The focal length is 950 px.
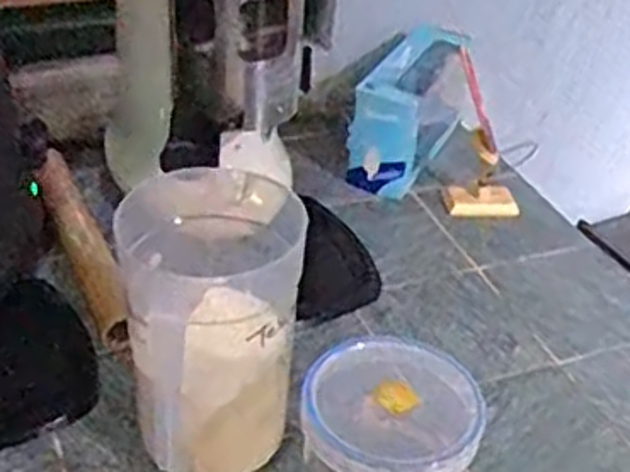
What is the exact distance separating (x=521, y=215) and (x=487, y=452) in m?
0.388

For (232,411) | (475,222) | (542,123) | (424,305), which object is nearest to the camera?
(232,411)

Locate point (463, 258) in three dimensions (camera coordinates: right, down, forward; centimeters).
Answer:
(16.4, 2.5, 104.5)

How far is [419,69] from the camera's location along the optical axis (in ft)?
3.857

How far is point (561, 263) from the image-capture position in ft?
3.409

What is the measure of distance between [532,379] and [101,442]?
39.6 cm

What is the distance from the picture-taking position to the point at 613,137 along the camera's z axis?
1.564m

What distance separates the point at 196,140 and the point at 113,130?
25.1 centimetres

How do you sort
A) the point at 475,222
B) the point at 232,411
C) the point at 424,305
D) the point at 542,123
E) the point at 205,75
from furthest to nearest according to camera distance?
the point at 542,123 > the point at 475,222 > the point at 424,305 > the point at 205,75 > the point at 232,411

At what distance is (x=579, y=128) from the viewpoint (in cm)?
153.4

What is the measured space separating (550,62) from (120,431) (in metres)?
0.942

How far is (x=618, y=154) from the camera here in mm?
1587

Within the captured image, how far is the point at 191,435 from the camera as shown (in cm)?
66.5

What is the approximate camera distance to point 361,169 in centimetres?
112.8

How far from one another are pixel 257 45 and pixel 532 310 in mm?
390

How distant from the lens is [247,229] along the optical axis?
2.548ft

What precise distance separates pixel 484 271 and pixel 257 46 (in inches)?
13.88

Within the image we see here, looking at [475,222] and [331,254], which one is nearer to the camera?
[331,254]

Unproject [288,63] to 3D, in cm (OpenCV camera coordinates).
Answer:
(-2.4, -16.0, 89.1)

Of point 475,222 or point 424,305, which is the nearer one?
point 424,305

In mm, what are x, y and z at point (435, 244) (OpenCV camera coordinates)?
(135, 10, 1064)

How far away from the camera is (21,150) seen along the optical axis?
90.9cm

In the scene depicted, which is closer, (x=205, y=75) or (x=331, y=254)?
(x=205, y=75)
